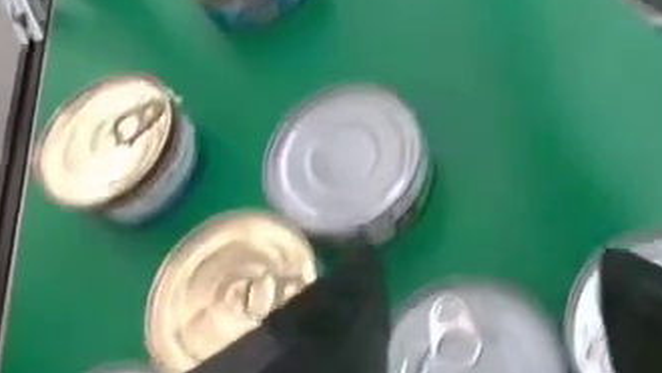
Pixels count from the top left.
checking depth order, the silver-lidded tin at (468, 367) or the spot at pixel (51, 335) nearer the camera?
The silver-lidded tin at (468, 367)

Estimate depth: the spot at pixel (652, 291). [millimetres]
81 millimetres

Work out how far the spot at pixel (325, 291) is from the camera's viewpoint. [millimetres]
88 millimetres

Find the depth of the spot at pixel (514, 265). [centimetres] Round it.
31 centimetres

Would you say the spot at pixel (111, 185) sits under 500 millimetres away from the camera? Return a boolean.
True

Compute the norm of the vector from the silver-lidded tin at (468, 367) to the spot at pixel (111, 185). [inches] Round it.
9 inches

